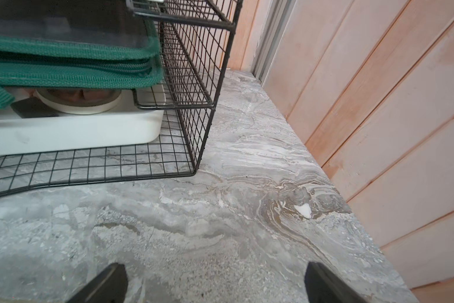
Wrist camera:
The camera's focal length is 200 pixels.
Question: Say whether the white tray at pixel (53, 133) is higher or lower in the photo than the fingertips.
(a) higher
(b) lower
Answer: a

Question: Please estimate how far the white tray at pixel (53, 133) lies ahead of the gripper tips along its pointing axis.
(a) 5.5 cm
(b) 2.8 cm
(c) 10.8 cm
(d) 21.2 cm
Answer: c

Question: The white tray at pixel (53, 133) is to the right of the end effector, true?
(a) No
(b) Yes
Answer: a

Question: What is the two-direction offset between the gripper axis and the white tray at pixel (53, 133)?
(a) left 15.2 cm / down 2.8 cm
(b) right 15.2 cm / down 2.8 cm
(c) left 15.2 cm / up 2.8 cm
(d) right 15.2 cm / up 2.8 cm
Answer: c

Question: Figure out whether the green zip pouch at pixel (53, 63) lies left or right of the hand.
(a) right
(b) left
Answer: b

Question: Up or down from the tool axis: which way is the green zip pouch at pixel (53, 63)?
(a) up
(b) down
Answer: a

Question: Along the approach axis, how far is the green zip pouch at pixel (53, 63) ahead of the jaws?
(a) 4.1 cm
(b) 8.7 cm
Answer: b

